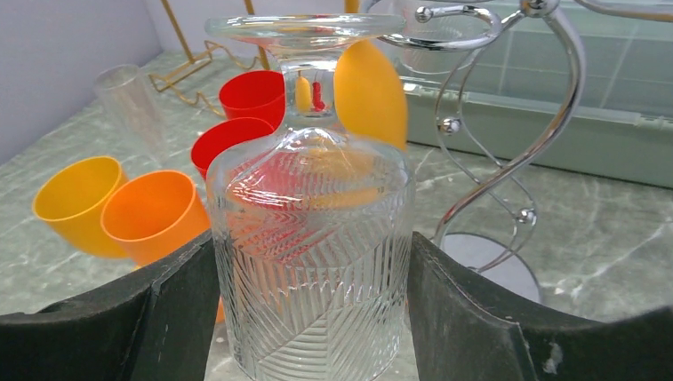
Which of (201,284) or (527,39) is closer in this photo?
(201,284)

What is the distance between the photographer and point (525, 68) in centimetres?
44.8

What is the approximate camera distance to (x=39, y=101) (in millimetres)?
749

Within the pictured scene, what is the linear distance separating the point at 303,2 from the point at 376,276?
73.8 centimetres

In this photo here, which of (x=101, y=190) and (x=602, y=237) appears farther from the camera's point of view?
(x=602, y=237)

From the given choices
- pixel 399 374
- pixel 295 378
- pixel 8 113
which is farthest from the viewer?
pixel 8 113

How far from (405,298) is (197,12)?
90.7 centimetres

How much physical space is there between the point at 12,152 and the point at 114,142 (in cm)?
21.3

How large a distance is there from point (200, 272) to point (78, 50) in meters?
0.91

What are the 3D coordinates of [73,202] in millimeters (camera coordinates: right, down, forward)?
(-273, 12, 393)

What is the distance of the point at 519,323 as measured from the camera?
62 millimetres

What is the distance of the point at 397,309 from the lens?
0.423ft

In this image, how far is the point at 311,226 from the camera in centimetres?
10.3

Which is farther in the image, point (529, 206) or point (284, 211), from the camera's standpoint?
point (529, 206)

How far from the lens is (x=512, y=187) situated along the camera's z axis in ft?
1.71

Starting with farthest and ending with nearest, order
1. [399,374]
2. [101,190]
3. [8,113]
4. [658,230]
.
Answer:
[8,113]
[658,230]
[101,190]
[399,374]

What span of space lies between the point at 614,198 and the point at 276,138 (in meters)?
0.53

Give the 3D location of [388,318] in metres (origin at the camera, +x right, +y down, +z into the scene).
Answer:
(0.017, 0.041, 0.125)

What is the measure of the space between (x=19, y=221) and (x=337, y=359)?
2.214ft

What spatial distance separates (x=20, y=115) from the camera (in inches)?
28.48

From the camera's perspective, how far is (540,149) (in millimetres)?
280

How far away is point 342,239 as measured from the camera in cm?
10.5

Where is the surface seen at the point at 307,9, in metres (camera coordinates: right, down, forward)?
(-0.057, -0.352, 0.745)
